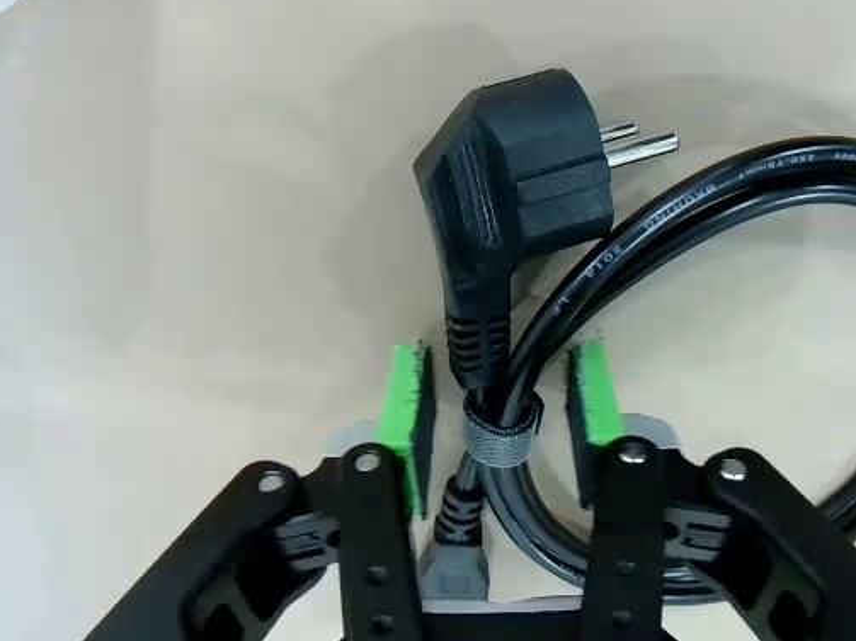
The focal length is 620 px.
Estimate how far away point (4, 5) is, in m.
0.120
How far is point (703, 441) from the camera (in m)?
0.171
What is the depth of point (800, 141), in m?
0.129
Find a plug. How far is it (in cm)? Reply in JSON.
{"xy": [513, 174], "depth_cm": 11.2}
